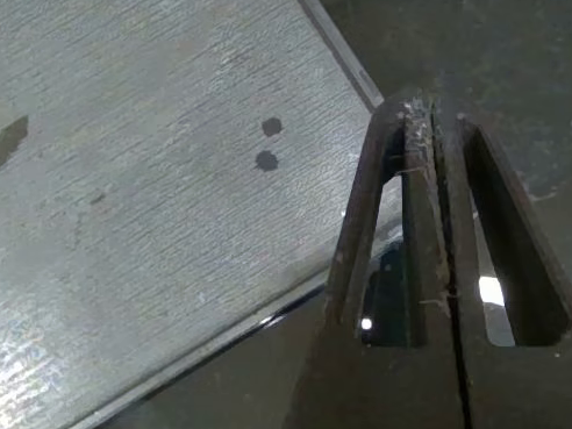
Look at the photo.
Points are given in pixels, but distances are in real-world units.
What's the spatial distance between the point at (344,112) and the point at (183,424)? Round it.
=> 5 inches.
From the camera, how far is the point at (250,65)? Round it.
=> 11 inches.
Depth of the point at (338,38) from the viewer? Round it.
=> 10 inches.
Give the depth of the point at (256,13) relative to the camera. Round it.
=> 11 inches.
Could you tell me how far apart the point at (495,26) and the point at (250,65) really are? Round it.
=> 4 inches.
the depth at the point at (183,424)? Round it.
=> 11 inches.
Please report the distance between the lens and the point at (98,331). Round it.
=> 11 inches.
Would you say the point at (495,26) sits under 20 inches away from the camera?
=> Yes.
